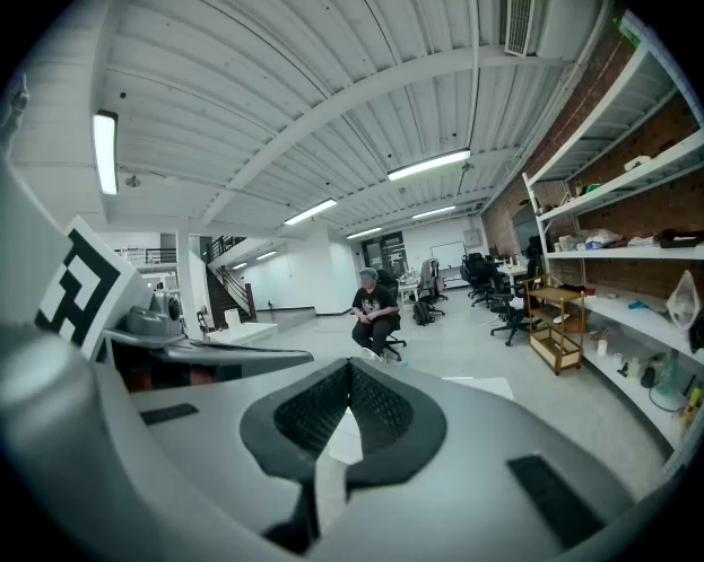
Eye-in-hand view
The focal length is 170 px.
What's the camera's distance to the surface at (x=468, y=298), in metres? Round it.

Close to 4.04 metres.

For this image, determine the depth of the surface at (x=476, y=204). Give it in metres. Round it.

The surface at (x=476, y=204) sits about 4.23 metres away.

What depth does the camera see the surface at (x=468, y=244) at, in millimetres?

Roughly 4589 millimetres from the viewpoint.

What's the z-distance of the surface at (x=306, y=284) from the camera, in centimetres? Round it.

Its depth is about 534 centimetres.

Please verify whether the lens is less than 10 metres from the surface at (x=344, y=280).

Yes.

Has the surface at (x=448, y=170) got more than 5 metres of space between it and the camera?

No.

